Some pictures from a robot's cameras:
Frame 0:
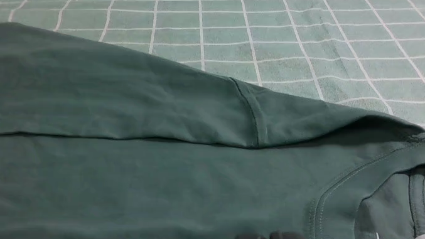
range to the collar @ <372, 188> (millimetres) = 360
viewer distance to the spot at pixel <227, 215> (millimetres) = 345
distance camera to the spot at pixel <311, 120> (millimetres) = 414
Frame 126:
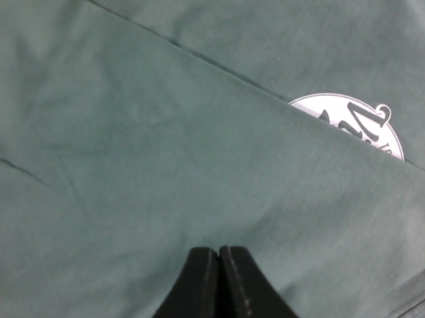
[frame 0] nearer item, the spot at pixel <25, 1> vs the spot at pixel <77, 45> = spot at pixel <77, 45>
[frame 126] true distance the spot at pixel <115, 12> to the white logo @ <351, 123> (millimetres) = 141
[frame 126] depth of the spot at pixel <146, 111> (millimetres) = 269
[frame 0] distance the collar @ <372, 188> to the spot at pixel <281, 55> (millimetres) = 202
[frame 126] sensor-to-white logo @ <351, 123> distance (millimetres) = 270
